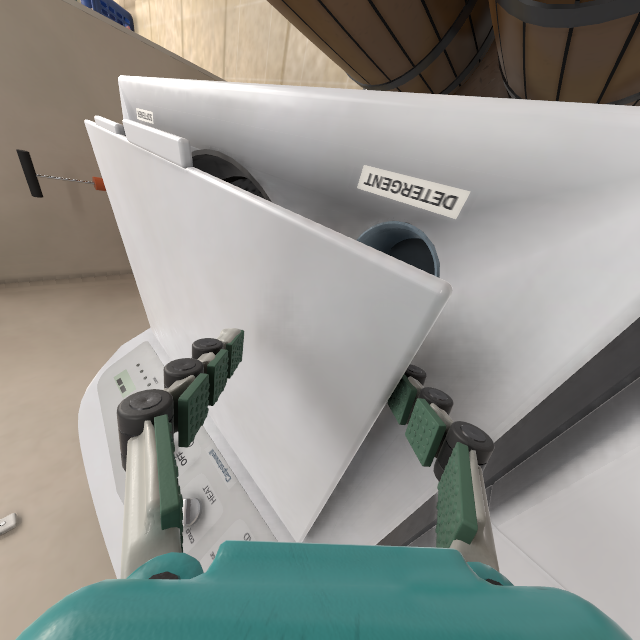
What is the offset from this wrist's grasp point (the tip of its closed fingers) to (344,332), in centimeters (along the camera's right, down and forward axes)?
(1.8, -2.0, -2.2)

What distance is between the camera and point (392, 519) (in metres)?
0.218

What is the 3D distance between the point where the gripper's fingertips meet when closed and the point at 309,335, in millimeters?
17

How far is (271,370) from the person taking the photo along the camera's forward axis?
202 millimetres

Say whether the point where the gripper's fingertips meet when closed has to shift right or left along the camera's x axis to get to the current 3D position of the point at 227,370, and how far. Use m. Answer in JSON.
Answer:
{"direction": "left", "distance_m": 0.047}

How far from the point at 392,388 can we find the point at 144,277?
49.7 cm

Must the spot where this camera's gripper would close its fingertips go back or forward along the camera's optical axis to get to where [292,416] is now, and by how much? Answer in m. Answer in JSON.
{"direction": "forward", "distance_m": 0.057}

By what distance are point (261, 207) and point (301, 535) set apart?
38.9cm

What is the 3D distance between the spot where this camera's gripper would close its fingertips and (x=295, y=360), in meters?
0.026

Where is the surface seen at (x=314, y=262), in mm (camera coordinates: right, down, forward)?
(-3, -31, 123)

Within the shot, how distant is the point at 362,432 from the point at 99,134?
494 mm

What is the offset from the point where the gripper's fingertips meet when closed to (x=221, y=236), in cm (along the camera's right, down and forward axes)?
(-7.2, -9.2, 3.5)

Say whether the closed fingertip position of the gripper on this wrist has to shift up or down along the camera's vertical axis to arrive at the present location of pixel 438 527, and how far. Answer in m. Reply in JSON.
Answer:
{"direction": "down", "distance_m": 0.038}

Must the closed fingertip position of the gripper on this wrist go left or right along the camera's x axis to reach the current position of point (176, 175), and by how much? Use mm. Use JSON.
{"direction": "left", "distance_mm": 118}

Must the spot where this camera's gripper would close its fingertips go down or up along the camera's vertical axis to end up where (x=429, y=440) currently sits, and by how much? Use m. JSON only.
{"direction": "down", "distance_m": 0.023}

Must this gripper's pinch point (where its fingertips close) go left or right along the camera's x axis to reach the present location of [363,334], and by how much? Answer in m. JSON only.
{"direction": "right", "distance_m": 0.027}

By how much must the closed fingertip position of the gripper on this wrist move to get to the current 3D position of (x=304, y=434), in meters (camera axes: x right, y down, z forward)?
(-0.008, 0.072, 0.053)

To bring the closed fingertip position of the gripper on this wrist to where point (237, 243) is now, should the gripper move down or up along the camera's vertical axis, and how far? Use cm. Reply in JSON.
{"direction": "up", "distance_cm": 8.3}

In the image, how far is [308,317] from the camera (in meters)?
0.142

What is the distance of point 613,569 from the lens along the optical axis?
0.121 m
